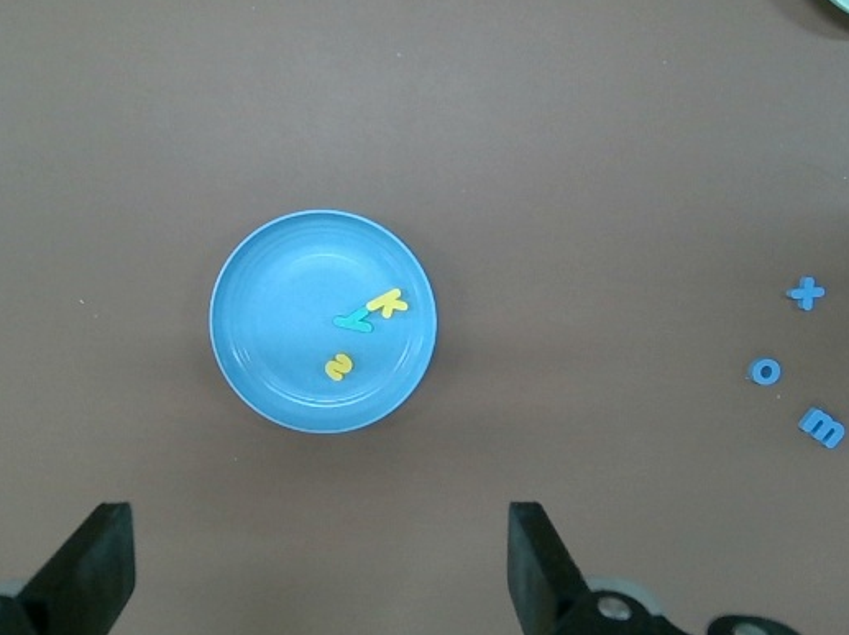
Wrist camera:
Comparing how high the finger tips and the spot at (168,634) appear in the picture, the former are higher.
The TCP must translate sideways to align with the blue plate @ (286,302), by 2 inches left.
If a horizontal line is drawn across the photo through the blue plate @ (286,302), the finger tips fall below it.
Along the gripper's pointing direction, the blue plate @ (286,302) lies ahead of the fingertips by 16 inches.
